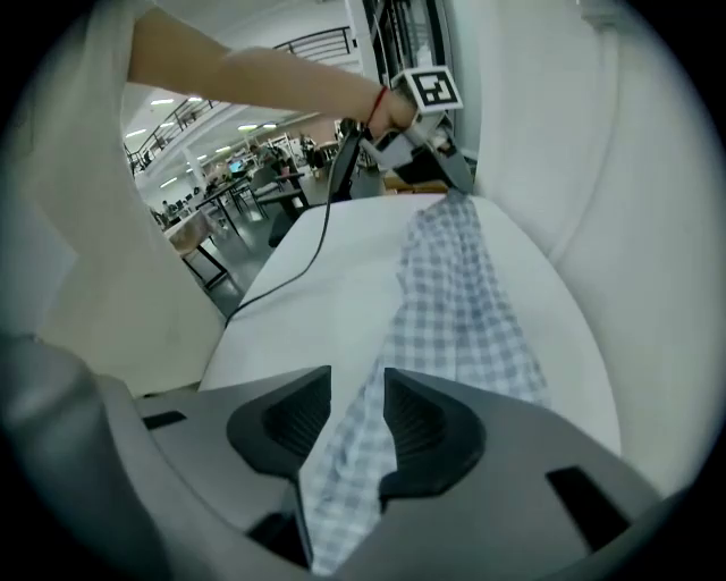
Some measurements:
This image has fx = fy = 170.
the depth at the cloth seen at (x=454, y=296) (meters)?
About 0.221 m from the camera.
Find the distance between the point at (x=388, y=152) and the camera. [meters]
The depth is 0.205 m.
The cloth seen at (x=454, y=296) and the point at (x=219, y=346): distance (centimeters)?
They're about 37.1 cm apart.
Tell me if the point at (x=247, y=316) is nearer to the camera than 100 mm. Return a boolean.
False
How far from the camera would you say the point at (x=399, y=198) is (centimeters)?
I'd estimate 49.0 cm.
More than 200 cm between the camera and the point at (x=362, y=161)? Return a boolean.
True
